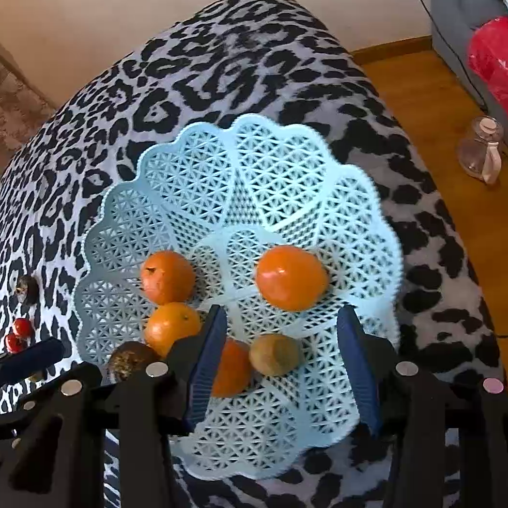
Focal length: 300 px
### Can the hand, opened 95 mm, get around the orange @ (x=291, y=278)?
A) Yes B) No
A)

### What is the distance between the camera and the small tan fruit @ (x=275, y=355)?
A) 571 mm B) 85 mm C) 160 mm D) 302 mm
C)

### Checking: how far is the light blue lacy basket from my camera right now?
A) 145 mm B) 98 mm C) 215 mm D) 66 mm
C)

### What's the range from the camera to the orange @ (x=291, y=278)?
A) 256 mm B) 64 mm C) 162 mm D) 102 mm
C)

